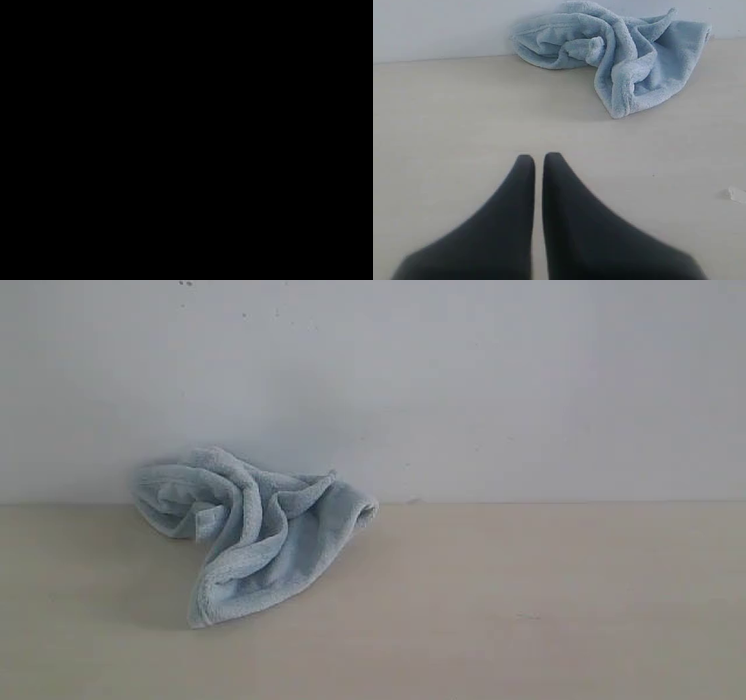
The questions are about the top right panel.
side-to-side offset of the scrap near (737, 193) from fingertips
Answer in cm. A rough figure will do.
right: 20 cm
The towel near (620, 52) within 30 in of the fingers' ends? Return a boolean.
true
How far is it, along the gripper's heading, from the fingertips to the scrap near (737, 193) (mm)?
186 mm
